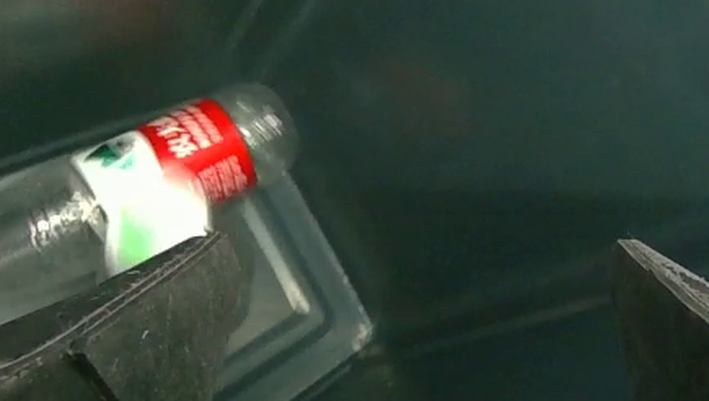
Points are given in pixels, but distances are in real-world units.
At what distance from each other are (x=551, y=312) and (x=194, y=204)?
237 mm

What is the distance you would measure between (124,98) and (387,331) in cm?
23.1

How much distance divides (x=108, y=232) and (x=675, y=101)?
32.1 cm

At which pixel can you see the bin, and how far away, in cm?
(525, 98), 34.1 cm

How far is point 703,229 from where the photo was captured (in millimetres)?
290

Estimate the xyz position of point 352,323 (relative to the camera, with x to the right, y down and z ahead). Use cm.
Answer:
(0.1, 8.8, 51.5)

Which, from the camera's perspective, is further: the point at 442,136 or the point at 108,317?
the point at 442,136

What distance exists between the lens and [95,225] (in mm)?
433

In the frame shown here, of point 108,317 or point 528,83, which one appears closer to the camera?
point 108,317

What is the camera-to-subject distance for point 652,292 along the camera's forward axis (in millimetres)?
111

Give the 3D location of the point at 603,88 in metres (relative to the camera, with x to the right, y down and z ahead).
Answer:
(0.112, -0.050, 0.305)

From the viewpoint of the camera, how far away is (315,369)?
49.6 cm

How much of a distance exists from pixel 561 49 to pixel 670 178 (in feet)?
0.251

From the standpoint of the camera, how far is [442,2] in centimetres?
35.7

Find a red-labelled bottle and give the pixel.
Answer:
(108, 202)

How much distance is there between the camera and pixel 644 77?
288 millimetres

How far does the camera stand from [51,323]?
3.99 inches

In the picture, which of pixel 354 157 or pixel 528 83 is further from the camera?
pixel 354 157

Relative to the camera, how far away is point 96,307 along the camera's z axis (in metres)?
0.106
